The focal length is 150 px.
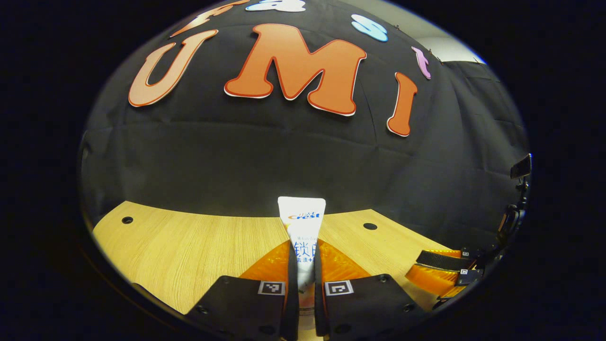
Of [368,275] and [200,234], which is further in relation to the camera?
[200,234]

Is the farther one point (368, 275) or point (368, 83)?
point (368, 83)

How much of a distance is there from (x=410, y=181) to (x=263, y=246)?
72.8cm

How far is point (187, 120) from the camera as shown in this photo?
28.0 centimetres

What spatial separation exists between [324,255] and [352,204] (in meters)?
0.514

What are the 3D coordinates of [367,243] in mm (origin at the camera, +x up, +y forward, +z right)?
(-250, 402, 203)

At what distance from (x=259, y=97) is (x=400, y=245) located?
65.5 cm

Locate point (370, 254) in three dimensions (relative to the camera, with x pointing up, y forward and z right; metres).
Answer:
(-0.262, 0.349, 0.194)

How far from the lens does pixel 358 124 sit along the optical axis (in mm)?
439

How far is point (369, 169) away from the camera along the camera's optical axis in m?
0.521

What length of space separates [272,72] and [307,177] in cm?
36.0

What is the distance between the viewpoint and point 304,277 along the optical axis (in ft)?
0.281

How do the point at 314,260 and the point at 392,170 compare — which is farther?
the point at 392,170

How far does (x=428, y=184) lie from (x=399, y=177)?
0.995ft

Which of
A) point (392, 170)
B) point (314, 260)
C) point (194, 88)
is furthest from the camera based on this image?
point (392, 170)

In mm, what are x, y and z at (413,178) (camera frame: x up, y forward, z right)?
(-28, 627, 562)

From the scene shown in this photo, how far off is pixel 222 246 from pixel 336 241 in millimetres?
333

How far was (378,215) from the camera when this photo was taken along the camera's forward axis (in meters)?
0.614

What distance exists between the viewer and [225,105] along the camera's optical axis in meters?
0.303

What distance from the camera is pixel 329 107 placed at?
15.19 inches

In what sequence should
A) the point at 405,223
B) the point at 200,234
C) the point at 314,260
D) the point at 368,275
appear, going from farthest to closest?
1. the point at 405,223
2. the point at 200,234
3. the point at 314,260
4. the point at 368,275

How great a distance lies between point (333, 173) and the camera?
0.490 meters

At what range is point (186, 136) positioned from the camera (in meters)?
0.297
